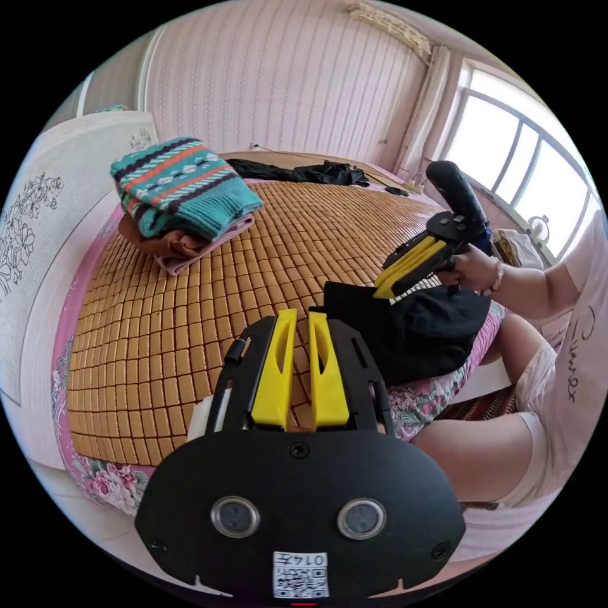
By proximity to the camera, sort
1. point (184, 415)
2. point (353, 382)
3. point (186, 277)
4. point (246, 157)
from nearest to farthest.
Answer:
point (353, 382) < point (184, 415) < point (186, 277) < point (246, 157)

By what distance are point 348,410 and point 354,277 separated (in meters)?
0.353

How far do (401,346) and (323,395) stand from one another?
274 millimetres

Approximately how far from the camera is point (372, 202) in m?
0.743

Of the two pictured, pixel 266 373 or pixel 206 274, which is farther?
pixel 206 274

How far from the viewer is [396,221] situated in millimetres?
659

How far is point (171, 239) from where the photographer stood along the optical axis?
24.9 centimetres

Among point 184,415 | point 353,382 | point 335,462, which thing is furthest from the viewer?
point 184,415

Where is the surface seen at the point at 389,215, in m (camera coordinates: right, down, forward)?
(0.372, -0.421, 0.683)

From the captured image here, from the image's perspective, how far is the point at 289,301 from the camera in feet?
1.057

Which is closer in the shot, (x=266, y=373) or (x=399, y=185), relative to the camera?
(x=266, y=373)

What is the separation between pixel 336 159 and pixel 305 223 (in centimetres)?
161.9

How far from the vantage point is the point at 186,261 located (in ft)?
1.042

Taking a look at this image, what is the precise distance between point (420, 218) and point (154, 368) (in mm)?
1218

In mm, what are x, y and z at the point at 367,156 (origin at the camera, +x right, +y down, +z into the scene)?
(763, -1912, 1658)

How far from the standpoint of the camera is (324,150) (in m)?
1.473

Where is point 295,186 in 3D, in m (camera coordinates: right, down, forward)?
(-0.047, -0.554, 0.690)

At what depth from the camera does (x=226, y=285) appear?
12.64 inches

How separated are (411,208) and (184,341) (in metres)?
1.246

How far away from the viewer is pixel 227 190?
0.323m

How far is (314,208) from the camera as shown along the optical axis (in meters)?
0.571

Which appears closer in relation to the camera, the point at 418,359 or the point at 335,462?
the point at 335,462

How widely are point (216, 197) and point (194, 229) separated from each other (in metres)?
0.084
